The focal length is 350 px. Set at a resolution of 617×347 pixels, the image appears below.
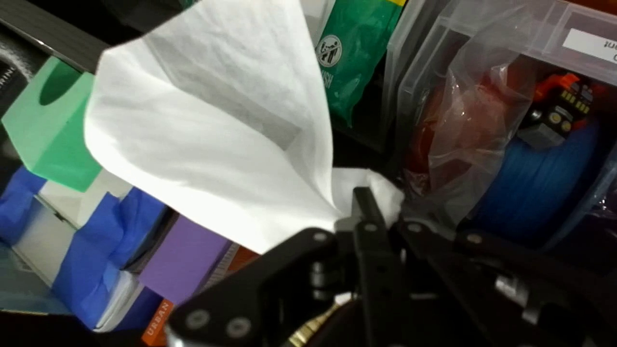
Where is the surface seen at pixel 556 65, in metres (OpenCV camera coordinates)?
(0.208, -0.091, 0.298)

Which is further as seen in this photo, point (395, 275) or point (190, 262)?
point (190, 262)

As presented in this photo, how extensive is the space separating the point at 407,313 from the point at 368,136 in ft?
1.405

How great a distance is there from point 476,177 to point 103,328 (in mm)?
339

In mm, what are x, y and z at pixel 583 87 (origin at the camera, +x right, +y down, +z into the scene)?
(235, -74, 304)

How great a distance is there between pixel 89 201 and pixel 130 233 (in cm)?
6.3

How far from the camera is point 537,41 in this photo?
28.2 cm

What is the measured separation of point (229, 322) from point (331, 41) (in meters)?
0.303

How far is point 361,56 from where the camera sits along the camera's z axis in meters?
0.329

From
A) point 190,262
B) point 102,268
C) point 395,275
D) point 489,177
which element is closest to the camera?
point 395,275

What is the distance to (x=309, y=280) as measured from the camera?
0.120 m

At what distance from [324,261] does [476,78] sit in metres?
0.244

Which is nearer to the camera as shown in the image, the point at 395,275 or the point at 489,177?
the point at 395,275

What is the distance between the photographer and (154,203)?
31.3 centimetres

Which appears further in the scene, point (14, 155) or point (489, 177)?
point (14, 155)

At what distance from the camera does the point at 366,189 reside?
0.163 m

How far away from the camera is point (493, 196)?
0.352 meters

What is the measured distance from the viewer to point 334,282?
0.401 ft

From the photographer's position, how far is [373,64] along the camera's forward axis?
0.328 meters

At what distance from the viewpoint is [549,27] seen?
282 millimetres

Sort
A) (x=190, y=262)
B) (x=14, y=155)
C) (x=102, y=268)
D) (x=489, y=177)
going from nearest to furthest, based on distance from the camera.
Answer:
1. (x=190, y=262)
2. (x=489, y=177)
3. (x=102, y=268)
4. (x=14, y=155)

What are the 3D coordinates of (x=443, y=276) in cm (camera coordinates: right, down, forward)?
(3.6, 2.7, 9.4)

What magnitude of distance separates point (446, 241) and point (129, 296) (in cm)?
29.0
